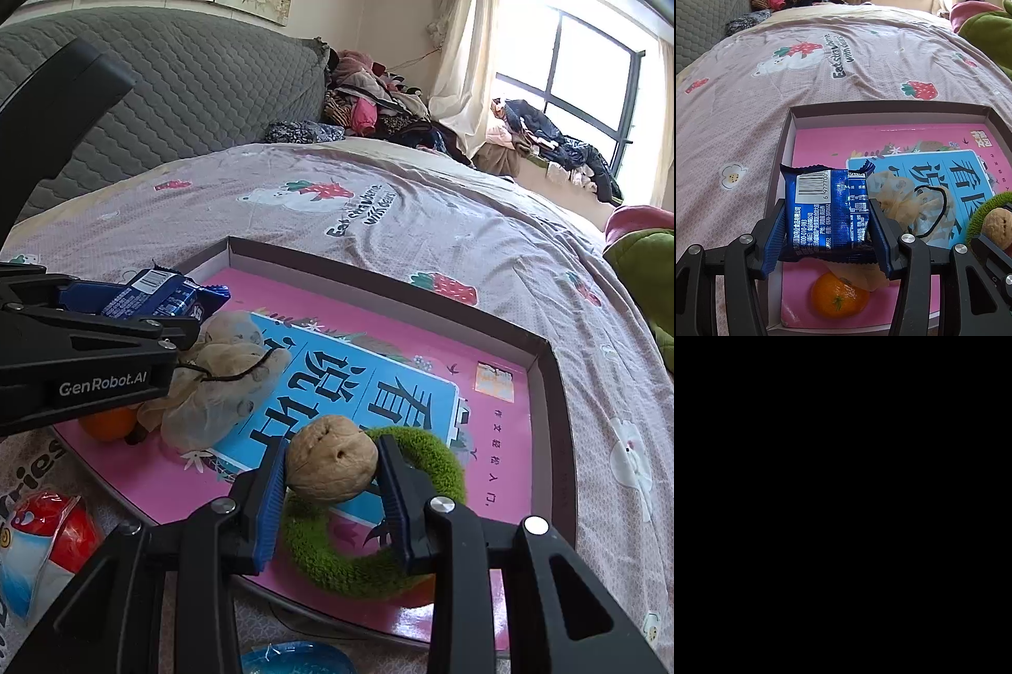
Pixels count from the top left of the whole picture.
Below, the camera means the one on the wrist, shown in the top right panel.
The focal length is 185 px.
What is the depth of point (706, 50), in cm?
65.7
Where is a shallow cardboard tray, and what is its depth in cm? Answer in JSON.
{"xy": [886, 108], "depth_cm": 21.2}
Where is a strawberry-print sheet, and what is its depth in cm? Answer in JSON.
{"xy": [742, 85], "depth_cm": 30.3}
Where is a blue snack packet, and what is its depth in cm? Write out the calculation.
Pixel: (829, 213)
Edges: (785, 214), (869, 213)
Size in the image = sqrt((869 - 785)^2 + (214 - 213)^2) = 84 px
Actual size: about 4.9 cm
Depth = focal length * actual size / size in the image = 185 * 4.9 / 84 = 10.8 cm
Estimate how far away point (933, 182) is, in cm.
16.3
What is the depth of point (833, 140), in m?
0.208
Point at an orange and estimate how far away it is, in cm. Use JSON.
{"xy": [840, 297], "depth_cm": 8.8}
